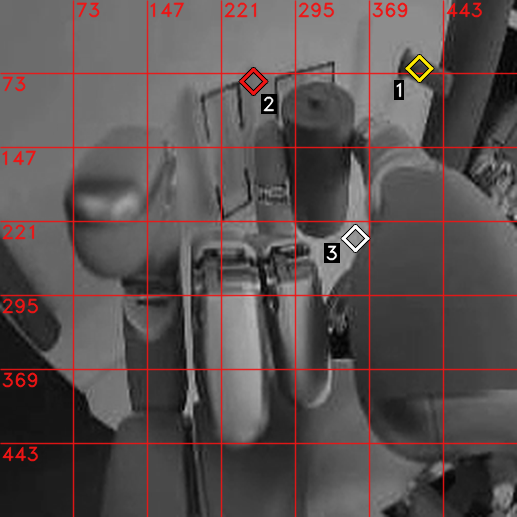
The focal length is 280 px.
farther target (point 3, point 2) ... Point 3
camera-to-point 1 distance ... 167 millimeters
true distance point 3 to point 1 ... 159 millimeters
